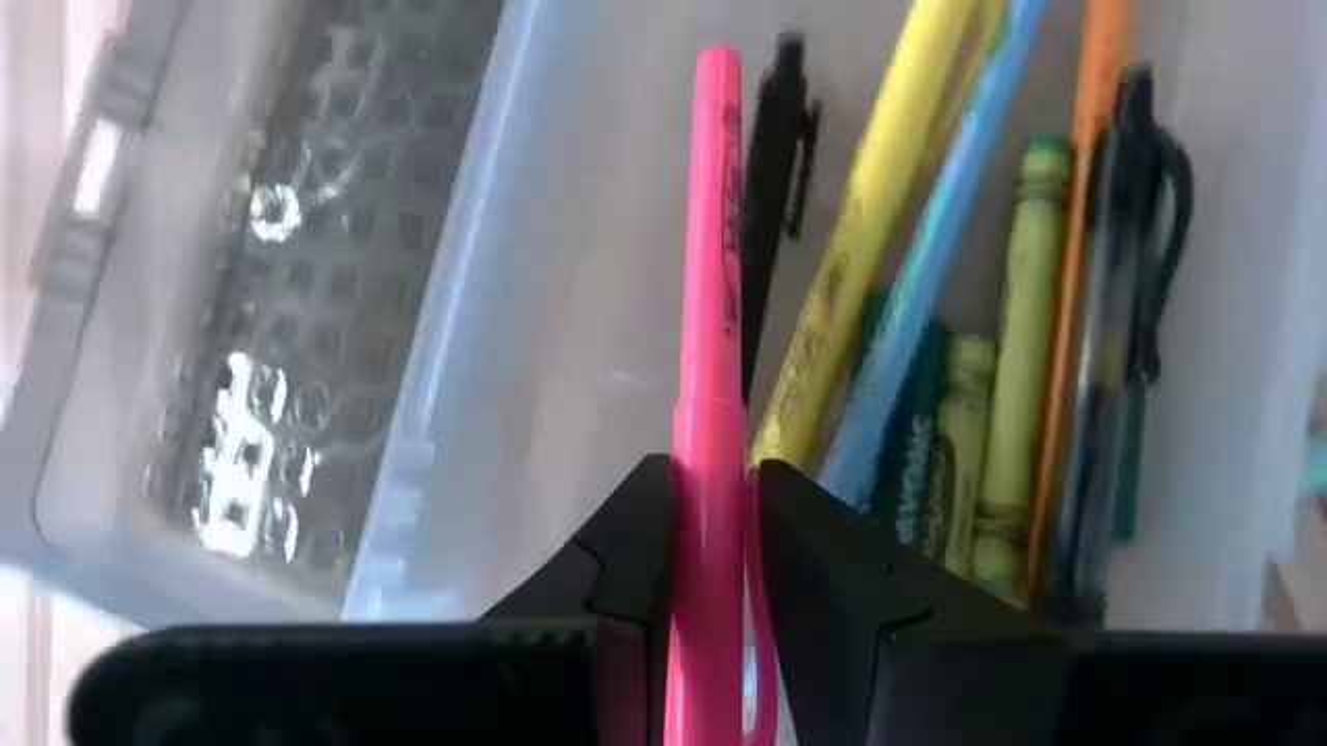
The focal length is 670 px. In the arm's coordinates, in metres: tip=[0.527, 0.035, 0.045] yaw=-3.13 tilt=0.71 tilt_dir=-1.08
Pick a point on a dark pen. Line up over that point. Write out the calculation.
Dark pen: pixel (772, 146)
Where the gripper would land: (730, 498)
Offset right in the image ≈ 0.008 m
Offset up in the image ≈ 0.071 m
Image right, in the arm's axes = (cos(yaw), sin(yaw)) = (cos(-3.13), sin(-3.13)) = (-1.000, -0.012)
Image up, in the arm's axes = (-sin(yaw), cos(yaw)) = (0.012, -1.000)
Move = offset right × image right + offset up × image up = 0.008 × (-1.000, -0.012) + 0.071 × (0.012, -1.000) = (-0.007, -0.071) m
Target = tip + move = (0.527, 0.035) + (-0.007, -0.071) = (0.520, -0.036) m
Distance to move = √((-0.007)² + (-0.071)²) = 0.071 m
Lined up already (within 0.02 m)? 0.071 ≥ 0.02, so no
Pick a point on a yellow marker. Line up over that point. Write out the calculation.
Yellow marker: pixel (882, 208)
Where the gripper would land: (730, 498)
Offset right in the image ≈ 0.028 m
Offset up in the image ≈ 0.052 m
Image right, in the arm's axes = (cos(yaw), sin(yaw)) = (cos(-3.13), sin(-3.13)) = (-1.000, -0.012)
Image up, in the arm's axes = (-sin(yaw), cos(yaw)) = (0.012, -1.000)
Move = offset right × image right + offset up × image up = 0.028 × (-1.000, -0.012) + 0.052 × (0.012, -1.000) = (-0.027, -0.052) m
Target = tip + move = (0.527, 0.035) + (-0.027, -0.052) = (0.500, -0.017) m
Distance to move = √((-0.027)² + (-0.052)²) = 0.059 m
Lined up already (within 0.02 m)? 0.059 ≥ 0.02, so no
